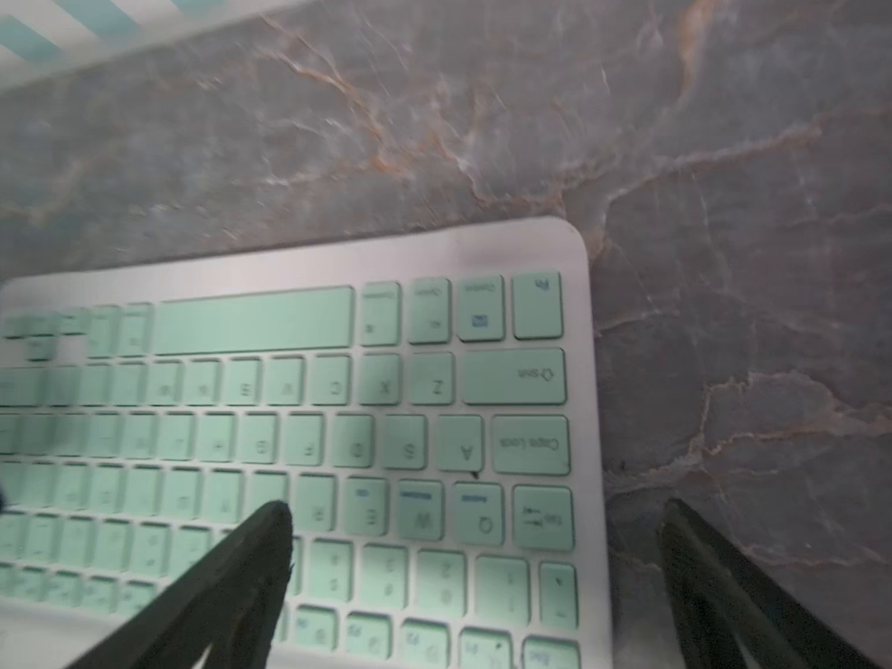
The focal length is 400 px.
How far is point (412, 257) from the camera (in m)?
0.133
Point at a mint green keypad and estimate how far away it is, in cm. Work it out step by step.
Position in the image: (368, 629)
Endpoints: (346, 635), (391, 637)
Size in the image = √((391 - 346)² + (637 - 635)²) = 45 px
True size ≈ 1.4 cm
Distance from the camera = focal length · true size / size in the image = 400 · 1.4 / 45 = 12.4 cm
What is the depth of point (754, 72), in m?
0.118
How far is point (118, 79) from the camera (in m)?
0.186
